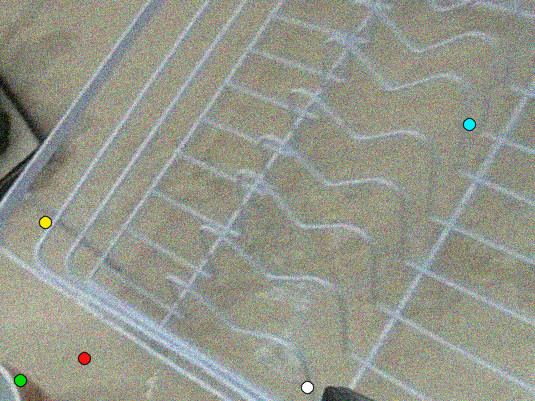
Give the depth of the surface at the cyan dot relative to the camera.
The surface at the cyan dot sits about 46.2 cm away.

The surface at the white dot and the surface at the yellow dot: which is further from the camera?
The surface at the yellow dot sits farther back.

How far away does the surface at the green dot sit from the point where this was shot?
Estimated at 34.3 cm.

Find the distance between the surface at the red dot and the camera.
Roughly 44.5 cm from the viewpoint.

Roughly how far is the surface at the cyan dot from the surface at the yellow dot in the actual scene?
28.7 cm

